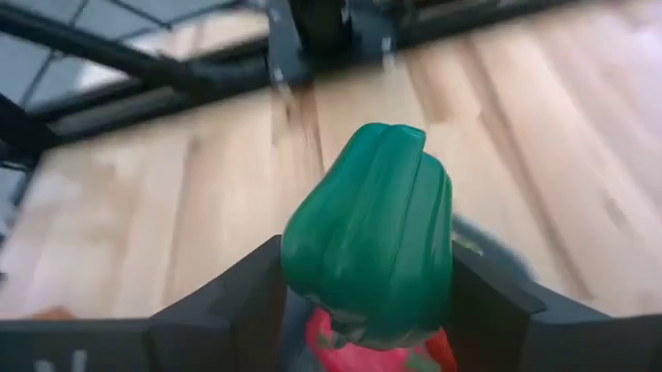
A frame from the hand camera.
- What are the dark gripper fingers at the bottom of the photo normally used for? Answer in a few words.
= Gripping and holding objects
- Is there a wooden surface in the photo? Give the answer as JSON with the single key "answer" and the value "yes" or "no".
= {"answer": "yes"}
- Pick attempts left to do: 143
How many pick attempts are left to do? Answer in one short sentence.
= There are 143 pick attempts left to do.
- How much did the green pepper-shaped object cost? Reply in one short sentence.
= I can't tell from the photo how much it cost.
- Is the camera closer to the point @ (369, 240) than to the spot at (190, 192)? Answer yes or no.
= Yes
